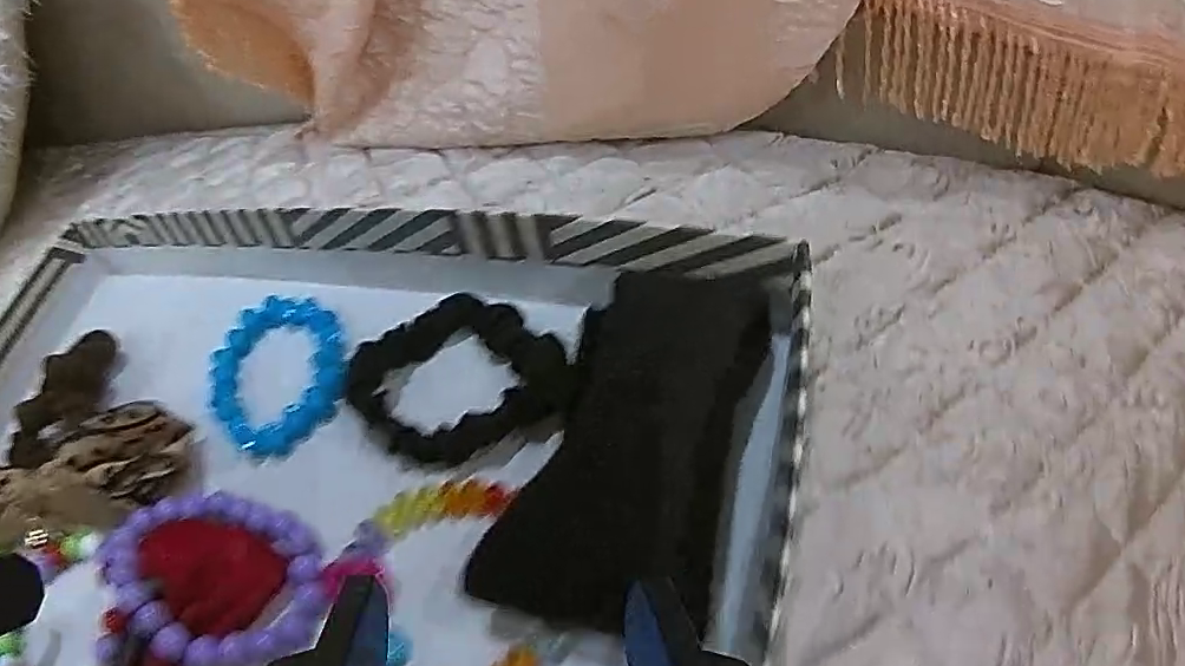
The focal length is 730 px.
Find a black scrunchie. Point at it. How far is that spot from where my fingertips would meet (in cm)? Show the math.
Where the fingertips would meet: at (500, 612), depth ≈ 12.9 cm
Black scrunchie: at (537, 359), depth ≈ 21.3 cm
Ahead = object depth - fingertip depth = 21.3 - 12.9 = 8.4 cm
Right of the fingertips ≈ 1.2 cm
Down from the fingertips ≈ -5.2 cm
Distance = sqrt(ahead^2 + right^2 + down^2) = sqrt(8.4^2 + 1.2^2 + (-5.2)^2) = 10.0 cm
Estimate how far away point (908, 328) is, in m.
0.202
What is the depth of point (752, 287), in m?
0.194
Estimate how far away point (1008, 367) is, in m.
0.183
